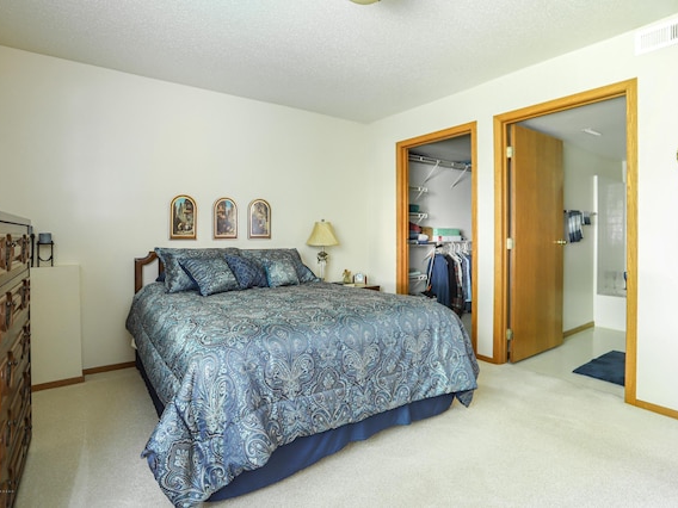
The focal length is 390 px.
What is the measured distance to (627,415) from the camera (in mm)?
2537

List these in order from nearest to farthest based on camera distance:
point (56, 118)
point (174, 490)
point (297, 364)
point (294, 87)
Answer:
point (174, 490) → point (297, 364) → point (56, 118) → point (294, 87)

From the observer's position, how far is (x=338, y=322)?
2.02 m

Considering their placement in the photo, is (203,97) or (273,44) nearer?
(273,44)

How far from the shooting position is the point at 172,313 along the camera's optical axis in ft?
7.47

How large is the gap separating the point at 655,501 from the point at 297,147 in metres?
3.83

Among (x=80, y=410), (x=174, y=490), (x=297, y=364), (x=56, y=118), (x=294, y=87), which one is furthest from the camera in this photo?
(x=294, y=87)

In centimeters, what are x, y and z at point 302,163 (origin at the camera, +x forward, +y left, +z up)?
(432, 41, 99)

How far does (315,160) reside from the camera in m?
4.42

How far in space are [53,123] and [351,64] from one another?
2380 millimetres

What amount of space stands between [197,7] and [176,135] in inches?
55.1

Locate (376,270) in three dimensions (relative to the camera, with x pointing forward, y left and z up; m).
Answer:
(4.77, -0.45, -0.20)

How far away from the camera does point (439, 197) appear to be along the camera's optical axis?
218 inches

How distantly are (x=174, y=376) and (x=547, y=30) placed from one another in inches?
121

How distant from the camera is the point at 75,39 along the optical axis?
270cm

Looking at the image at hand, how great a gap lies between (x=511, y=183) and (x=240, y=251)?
2509 millimetres

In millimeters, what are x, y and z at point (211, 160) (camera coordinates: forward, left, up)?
(3704, 1216, 893)

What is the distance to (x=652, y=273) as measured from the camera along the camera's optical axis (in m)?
2.62

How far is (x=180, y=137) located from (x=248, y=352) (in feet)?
8.58

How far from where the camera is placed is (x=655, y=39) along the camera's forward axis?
2.56m

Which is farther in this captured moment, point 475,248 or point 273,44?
point 475,248

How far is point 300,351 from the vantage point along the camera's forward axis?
1795 millimetres

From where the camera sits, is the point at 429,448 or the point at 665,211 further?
the point at 665,211
